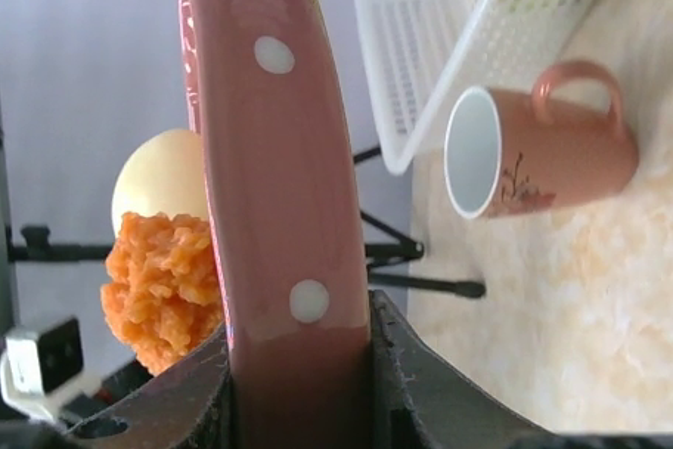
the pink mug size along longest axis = 115 mm
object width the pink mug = 72 mm
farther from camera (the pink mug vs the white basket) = the white basket
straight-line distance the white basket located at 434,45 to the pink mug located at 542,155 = 274 mm
